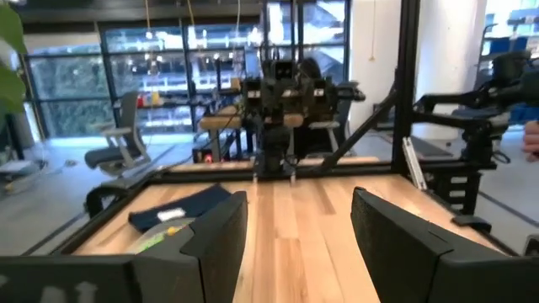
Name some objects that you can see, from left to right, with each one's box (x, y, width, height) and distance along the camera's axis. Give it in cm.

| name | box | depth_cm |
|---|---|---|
| wooden workbench | [75, 176, 416, 127] | 47.4 |
| black office chair | [85, 92, 66, 85] | 256.0 |
| dark blue cloth | [129, 184, 103, 49] | 62.2 |

